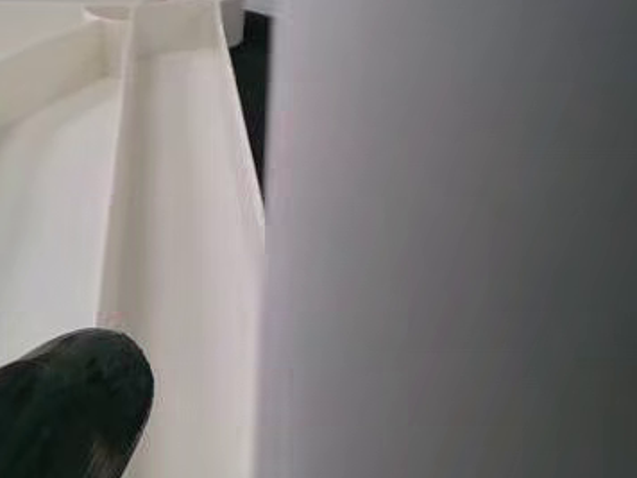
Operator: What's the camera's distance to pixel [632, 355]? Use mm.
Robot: Approximately 59 mm
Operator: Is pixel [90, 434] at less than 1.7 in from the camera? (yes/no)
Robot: No
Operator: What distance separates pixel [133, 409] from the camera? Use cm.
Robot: Approximately 8.2 cm
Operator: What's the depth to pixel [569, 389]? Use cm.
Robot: Approximately 6.1 cm
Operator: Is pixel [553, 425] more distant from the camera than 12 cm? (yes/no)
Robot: No
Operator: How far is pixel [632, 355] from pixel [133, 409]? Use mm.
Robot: Approximately 53 mm
